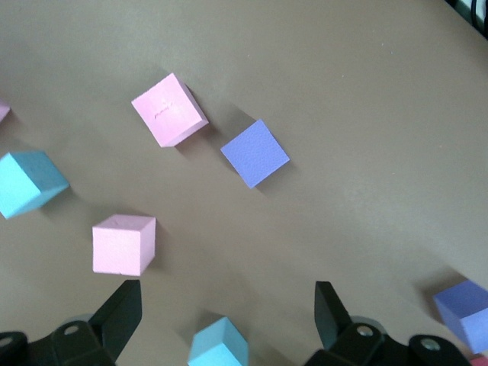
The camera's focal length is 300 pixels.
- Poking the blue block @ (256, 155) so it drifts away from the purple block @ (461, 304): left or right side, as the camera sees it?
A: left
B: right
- B
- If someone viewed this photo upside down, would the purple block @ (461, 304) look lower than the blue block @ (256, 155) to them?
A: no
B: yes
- A
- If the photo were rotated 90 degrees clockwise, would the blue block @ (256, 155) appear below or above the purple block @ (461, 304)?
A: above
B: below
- A
